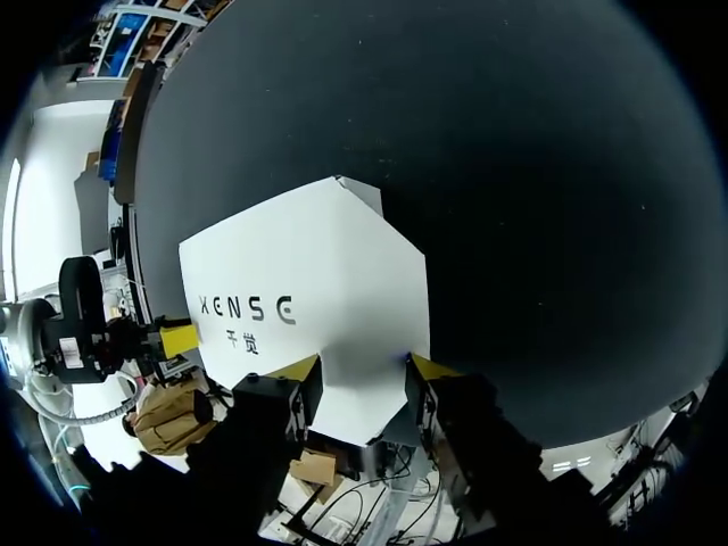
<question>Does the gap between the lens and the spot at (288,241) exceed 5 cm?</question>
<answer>Yes.</answer>
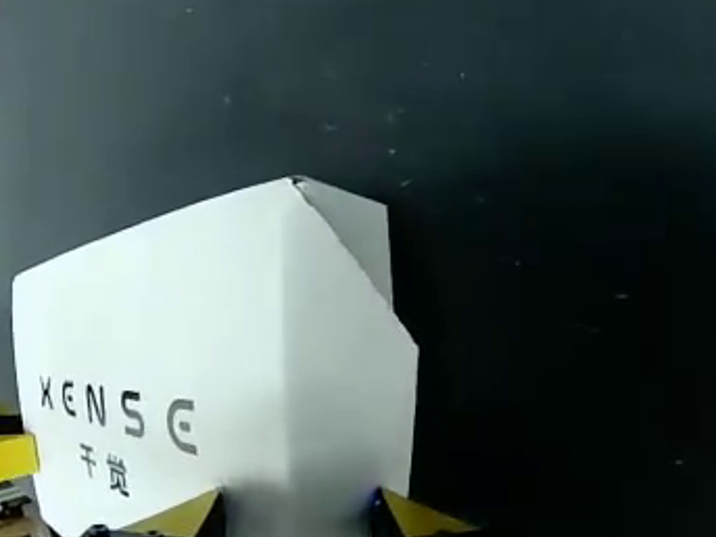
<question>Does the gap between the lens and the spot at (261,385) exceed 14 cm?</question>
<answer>No.</answer>
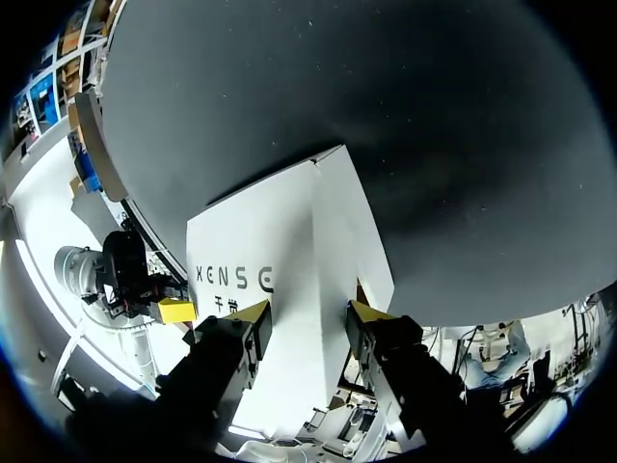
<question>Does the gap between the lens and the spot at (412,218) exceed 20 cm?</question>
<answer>No.</answer>
